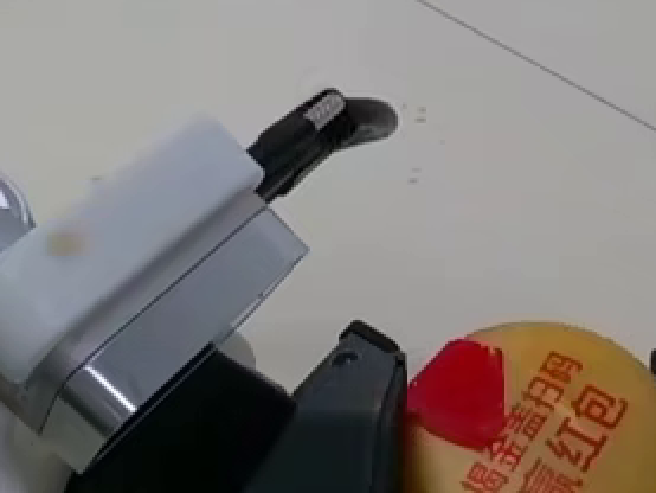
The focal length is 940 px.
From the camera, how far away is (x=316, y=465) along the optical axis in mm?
74

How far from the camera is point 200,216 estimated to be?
143mm

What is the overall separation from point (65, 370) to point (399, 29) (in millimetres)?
416

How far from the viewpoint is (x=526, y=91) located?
460 millimetres

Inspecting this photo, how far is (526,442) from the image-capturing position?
8.3 cm

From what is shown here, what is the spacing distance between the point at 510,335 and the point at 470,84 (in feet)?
1.289

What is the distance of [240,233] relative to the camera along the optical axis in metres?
0.146

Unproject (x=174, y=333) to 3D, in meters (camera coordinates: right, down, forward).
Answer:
(-0.022, 0.013, 0.142)

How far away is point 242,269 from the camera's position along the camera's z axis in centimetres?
14.6

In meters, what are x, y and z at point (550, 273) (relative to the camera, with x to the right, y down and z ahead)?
(0.086, 0.011, 0.355)

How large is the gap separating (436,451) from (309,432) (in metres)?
0.013

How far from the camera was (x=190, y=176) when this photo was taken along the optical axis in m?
0.144

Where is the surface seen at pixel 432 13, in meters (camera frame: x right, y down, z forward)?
(0.059, -0.131, 0.534)

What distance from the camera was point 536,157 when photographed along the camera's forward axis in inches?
16.34

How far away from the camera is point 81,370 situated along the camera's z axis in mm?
137
